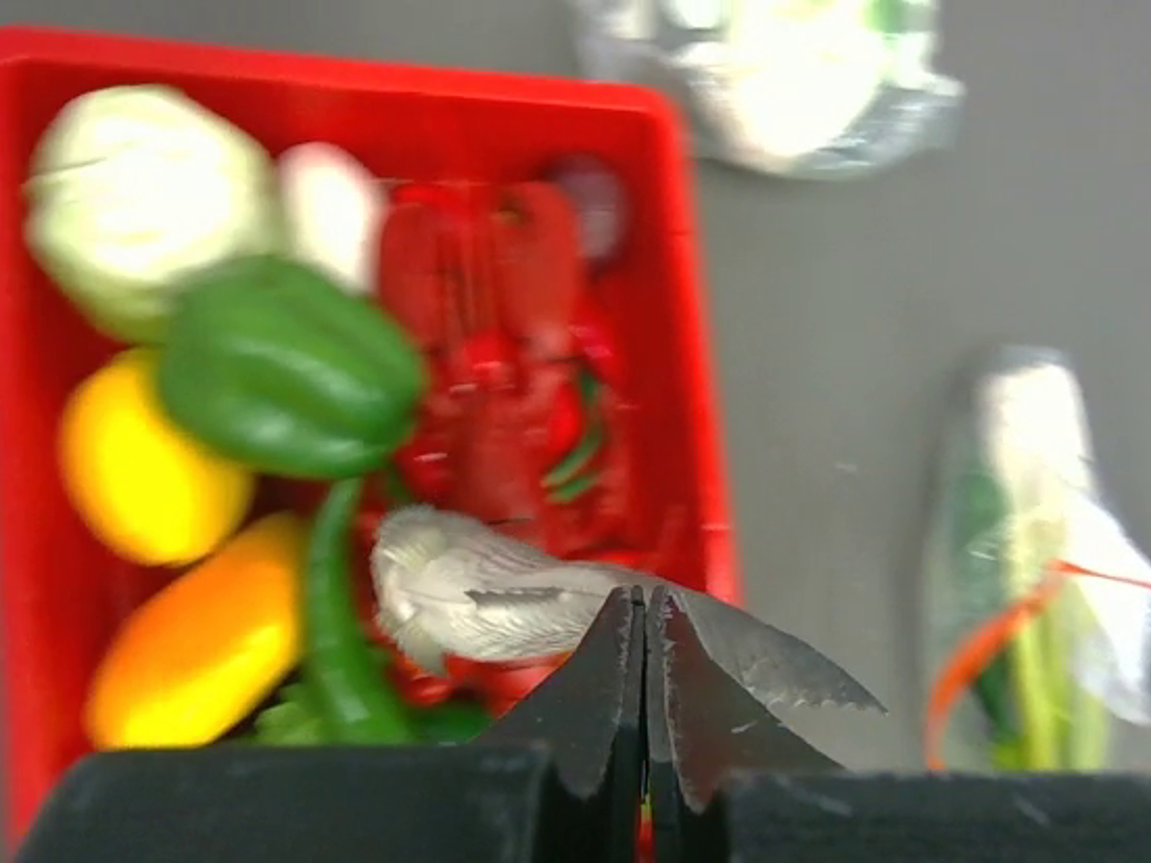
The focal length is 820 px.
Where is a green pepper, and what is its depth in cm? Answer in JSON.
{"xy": [285, 370], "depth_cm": 28.9}
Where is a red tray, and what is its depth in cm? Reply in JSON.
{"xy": [418, 124], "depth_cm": 37.5}
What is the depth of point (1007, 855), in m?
0.03
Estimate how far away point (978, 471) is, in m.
0.54
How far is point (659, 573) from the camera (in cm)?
42.1
